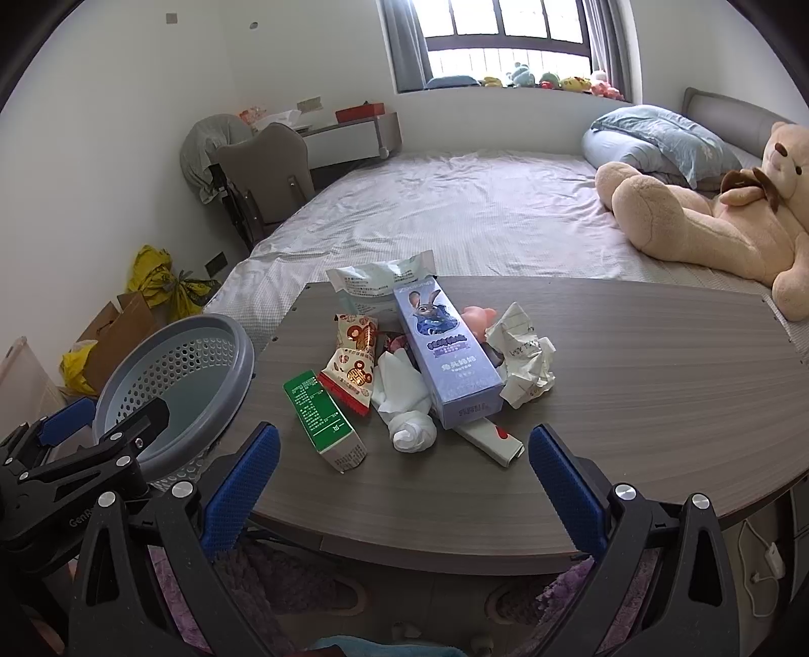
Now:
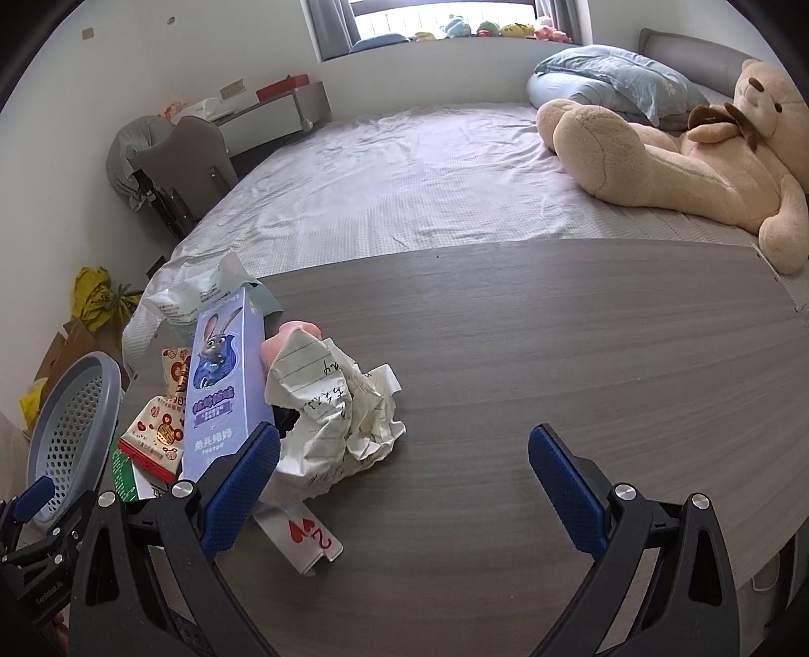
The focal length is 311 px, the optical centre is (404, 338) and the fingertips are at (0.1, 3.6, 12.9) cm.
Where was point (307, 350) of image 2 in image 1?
[520, 316]
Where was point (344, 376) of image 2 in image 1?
[535, 335]
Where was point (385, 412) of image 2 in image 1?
[546, 363]
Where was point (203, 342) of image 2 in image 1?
[413, 308]
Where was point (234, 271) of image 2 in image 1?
[425, 265]
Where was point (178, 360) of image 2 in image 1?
[356, 324]
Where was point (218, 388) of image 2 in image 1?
[449, 335]
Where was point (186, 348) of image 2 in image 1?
[366, 316]
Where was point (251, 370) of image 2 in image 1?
[467, 327]
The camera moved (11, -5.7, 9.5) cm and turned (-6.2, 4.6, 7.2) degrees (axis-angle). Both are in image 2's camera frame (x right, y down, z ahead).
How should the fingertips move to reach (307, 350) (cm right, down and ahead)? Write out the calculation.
Same point in image 1: (520, 316)
Lens distortion: small
Without the rotation = (520, 316) rotated by (6.2, -4.6, -7.2) degrees = (488, 270)
Shift in x = 488 - 307 = 181 px
Pixels from centre = 488 - 404 = 84 px
Depth = (focal length * move right - pixels from centre * move ahead) / shift = (311 * 11 - 84 * 9.5) / 181 = (3421 - 798) / 181 = 2623 / 181 = 14.5 cm
Right of the camera: about -4.7 cm
Down from the camera: about 0.6 cm
Offset = (right, down, depth) - fingertips = (-4.7, 0.6, 14.5) - (0.1, 3.6, 12.9) = (-4.8, -3.0, 1.6) cm
Would closing now pinch that exact spot? no
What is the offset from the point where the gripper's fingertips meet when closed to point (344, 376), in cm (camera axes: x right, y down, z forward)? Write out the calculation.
Same point in image 1: (535, 335)
Lens distortion: too large to triangulate
Depth: about 14.3 cm
Right of the camera = (x - centre x) * depth / focal length = (344 - 404) * 14.3 / 311 = -2.8 cm
Down from the camera = (y - centre y) * depth / focal length = (376 - 338) * 14.3 / 311 = 1.7 cm
Offset = (right, down, depth) - fingertips = (-2.8, 1.7, 14.3) - (0.1, 3.6, 12.9) = (-2.9, -1.9, 1.4) cm
Would closing now pinch that exact spot? no
